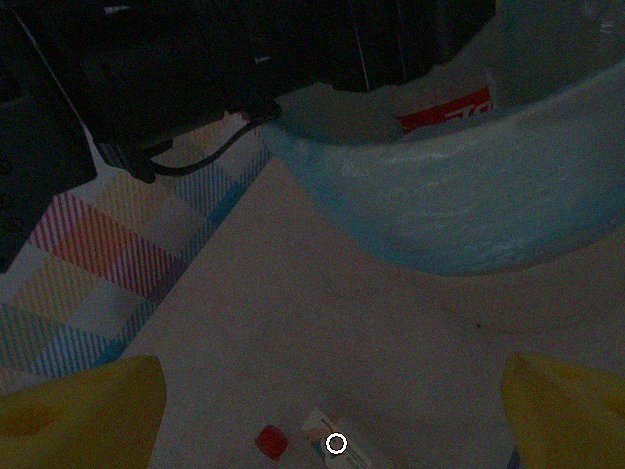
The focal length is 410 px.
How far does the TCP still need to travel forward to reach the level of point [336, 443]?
Roughly 6.4 in.

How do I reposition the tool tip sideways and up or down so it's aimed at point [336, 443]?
Right: 0.3 in, then down: 10.1 in.

